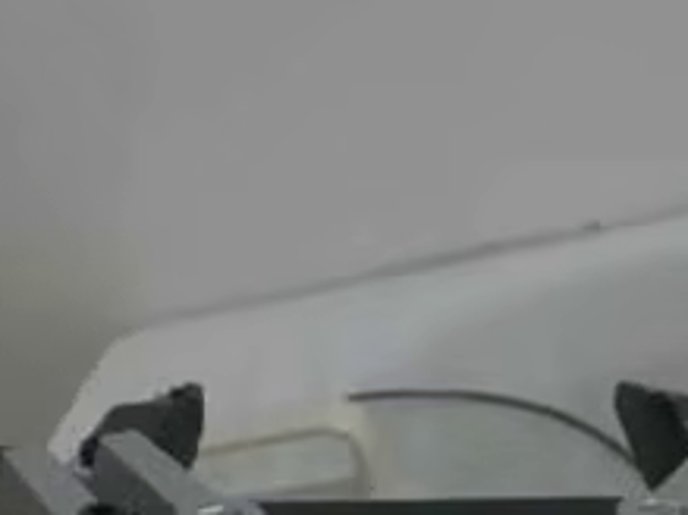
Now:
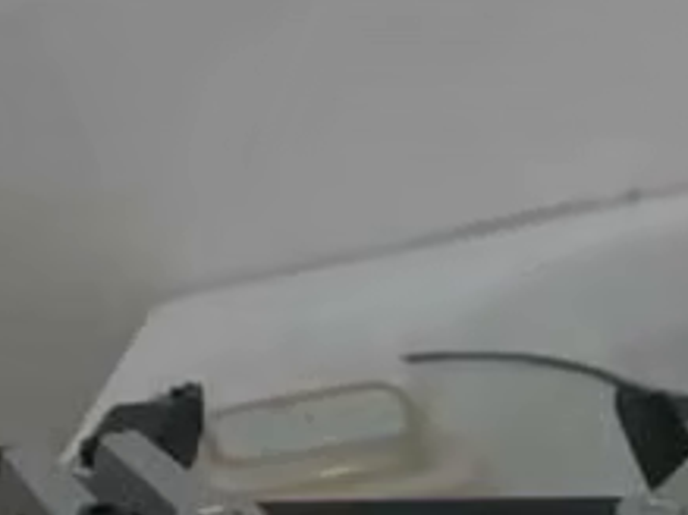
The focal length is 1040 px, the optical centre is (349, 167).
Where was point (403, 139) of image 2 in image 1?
[365, 171]
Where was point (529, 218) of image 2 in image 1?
[490, 249]
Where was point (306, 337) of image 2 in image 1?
[265, 372]
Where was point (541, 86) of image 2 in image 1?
[503, 118]
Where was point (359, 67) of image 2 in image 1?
[321, 99]
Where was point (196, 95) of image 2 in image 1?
[157, 126]
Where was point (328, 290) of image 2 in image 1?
[288, 323]
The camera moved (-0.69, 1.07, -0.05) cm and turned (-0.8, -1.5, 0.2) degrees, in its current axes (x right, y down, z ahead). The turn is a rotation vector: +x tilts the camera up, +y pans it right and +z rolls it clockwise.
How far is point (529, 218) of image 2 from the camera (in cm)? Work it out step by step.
In image 1: (490, 249)
Lens distortion: small
Without the rotation = (490, 249) rotated by (0.8, 1.5, -0.2) degrees = (518, 234)
Shift in y = 234 - 218 = 16 px
Pixels from centre = 234 - 167 = 67 px
Depth = (focal length × move down - pixels from centre × move ahead) / shift = (1040 × 1.07 - 67 × (-0.05)) / 16 = (1112.8 - (-3.35)) / 16 = 1116.15 / 16 = 69.8 cm
